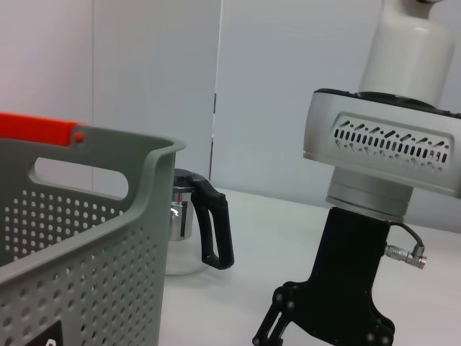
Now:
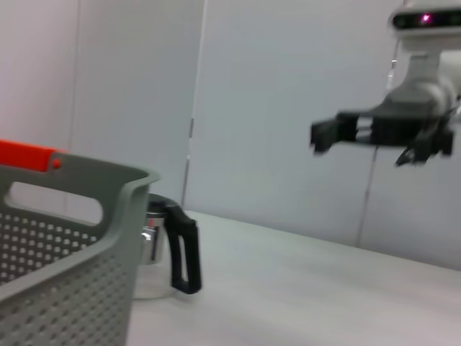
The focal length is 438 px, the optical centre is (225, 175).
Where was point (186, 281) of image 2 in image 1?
[216, 256]
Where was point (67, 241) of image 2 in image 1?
[94, 217]
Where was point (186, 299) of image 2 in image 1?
[217, 275]
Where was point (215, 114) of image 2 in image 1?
[239, 87]
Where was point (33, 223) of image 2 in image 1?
[59, 199]
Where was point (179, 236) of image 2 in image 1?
[208, 211]
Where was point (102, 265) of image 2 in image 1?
[131, 237]
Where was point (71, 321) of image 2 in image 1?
[101, 296]
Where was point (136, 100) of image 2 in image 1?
[158, 74]
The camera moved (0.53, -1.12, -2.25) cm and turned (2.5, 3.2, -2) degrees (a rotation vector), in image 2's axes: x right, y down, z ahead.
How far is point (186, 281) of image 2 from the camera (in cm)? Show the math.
Match in image 1: (216, 256)
Lens distortion: small
Without the rotation = (216, 256) rotated by (-2.5, -3.2, 2) degrees = (188, 275)
Parallax in y = 275 - 281 = -6 px, too small to triangulate
Depth ≈ 55.4 cm
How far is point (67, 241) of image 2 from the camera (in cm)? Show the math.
Match in image 1: (94, 217)
Lens distortion: small
Without the rotation = (94, 217) rotated by (-2.5, -3.2, 2) degrees = (64, 232)
Parallax in y = 232 - 241 = -9 px, too small to triangulate
Depth ≈ 42.3 cm
